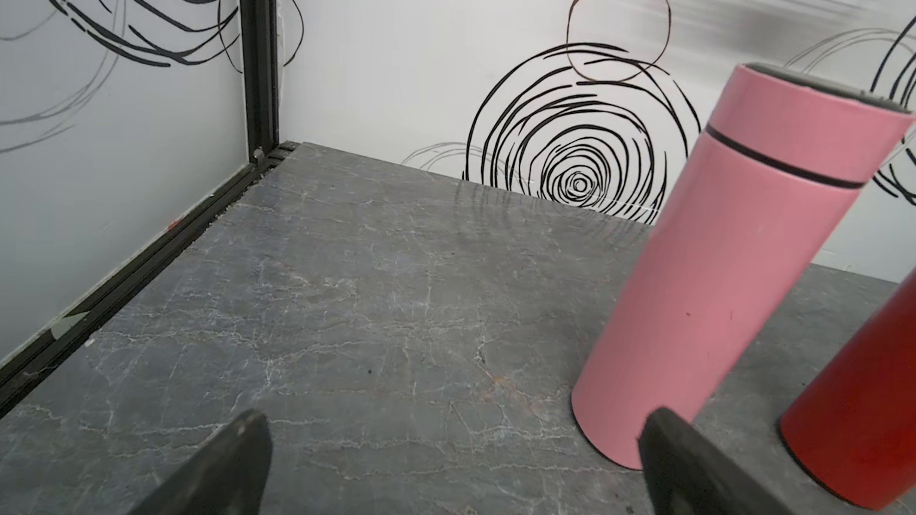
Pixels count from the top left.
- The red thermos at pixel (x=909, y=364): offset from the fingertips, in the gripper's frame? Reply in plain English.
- Go 260mm right, 95mm down and 102mm forward.
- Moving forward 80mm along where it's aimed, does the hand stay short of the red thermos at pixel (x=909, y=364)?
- yes
